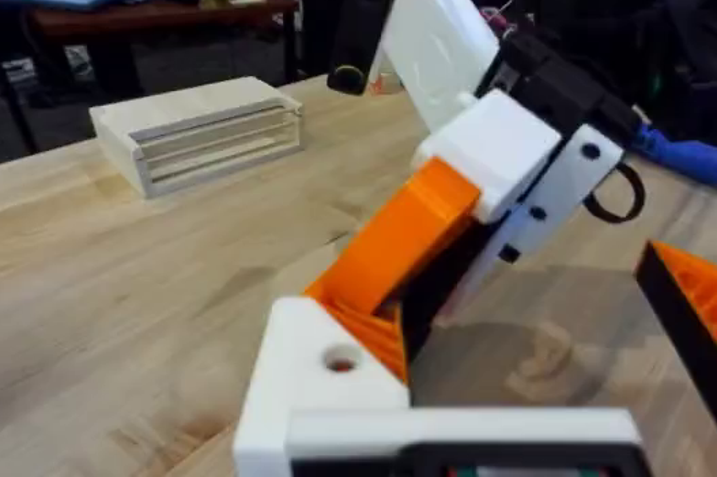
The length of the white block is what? ~197 mm
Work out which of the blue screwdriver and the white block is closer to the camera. the white block
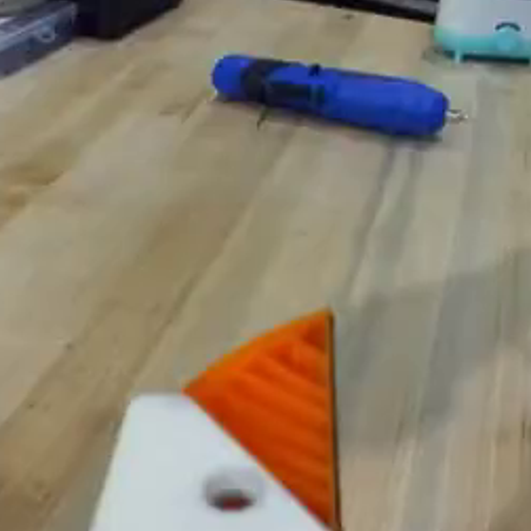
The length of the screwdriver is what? ~210 mm
